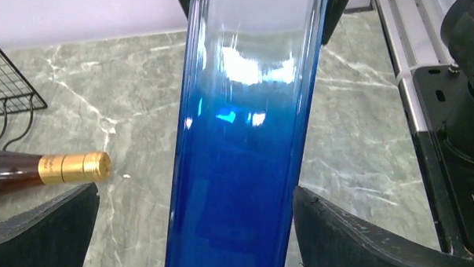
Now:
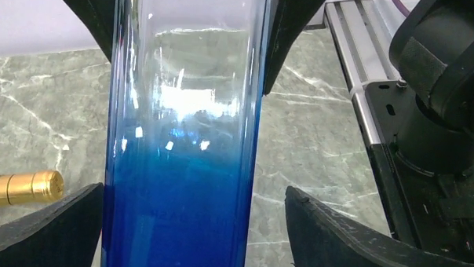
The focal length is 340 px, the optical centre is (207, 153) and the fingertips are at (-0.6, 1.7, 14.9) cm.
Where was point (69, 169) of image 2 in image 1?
[115, 151]
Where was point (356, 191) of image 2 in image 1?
[399, 178]
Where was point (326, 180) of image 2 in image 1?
[366, 167]
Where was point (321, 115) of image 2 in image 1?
[364, 101]
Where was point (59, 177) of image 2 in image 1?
[107, 158]
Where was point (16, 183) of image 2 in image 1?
[69, 162]
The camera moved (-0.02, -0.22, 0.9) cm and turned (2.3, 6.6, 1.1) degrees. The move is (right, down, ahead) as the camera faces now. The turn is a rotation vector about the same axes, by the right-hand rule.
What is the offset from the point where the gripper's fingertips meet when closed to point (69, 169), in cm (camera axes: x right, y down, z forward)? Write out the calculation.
In image 1: (115, 151)
Lens distortion: small
Without the rotation = (115, 151) rotated by (-2.3, -6.6, -1.1) degrees = (71, 167)
Shift in x = 71 − 69 = 2 px, too small to triangulate
Depth ≈ 36.1 cm
Right of the camera = (x − centre x) × depth ÷ focal length = (69 − 207) × 36.1 ÷ 340 = -14.7 cm
Down from the camera = (y − centre y) × depth ÷ focal length = (169 − 153) × 36.1 ÷ 340 = 1.7 cm
Offset = (right, down, depth) − fingertips = (-14.7, 1.7, 36.1) − (-0.6, 1.7, 14.9) = (-14.1, 0.0, 21.2) cm
If I closed now, would that point be between the fingertips? no
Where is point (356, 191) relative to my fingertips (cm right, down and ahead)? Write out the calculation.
In image 1: (399, 178)
Lens distortion: small
Without the rotation = (399, 178) rotated by (-2.3, -6.6, -1.1) degrees = (351, 187)
Shift in x = 351 − 356 = -5 px, too small to triangulate
Depth ≈ 29.8 cm
Right of the camera = (x − centre x) × depth ÷ focal length = (356 − 207) × 29.8 ÷ 340 = 13.1 cm
Down from the camera = (y − centre y) × depth ÷ focal length = (191 − 153) × 29.8 ÷ 340 = 3.3 cm
Offset = (right, down, depth) − fingertips = (13.1, 3.3, 29.8) − (-0.6, 1.7, 14.9) = (13.7, 1.6, 14.9) cm
If I closed now, would that point be between the fingertips? no
